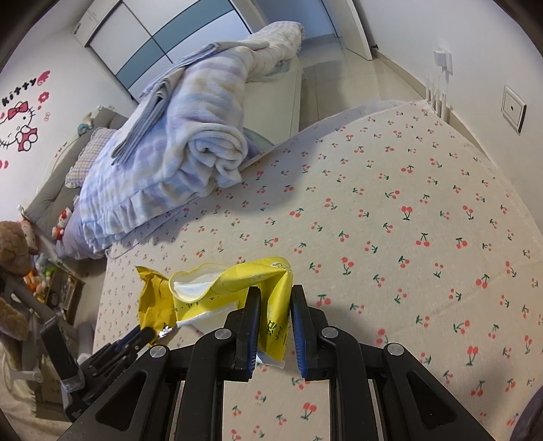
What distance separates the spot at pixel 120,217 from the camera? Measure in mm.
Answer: 360 millimeters
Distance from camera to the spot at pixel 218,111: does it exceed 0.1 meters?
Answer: yes
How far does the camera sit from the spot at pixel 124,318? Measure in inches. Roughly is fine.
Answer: 12 inches
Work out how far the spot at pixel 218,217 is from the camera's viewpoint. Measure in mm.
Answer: 319 millimeters
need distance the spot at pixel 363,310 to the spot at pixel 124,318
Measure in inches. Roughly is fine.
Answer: 16 inches
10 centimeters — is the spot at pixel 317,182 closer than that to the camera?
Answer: no
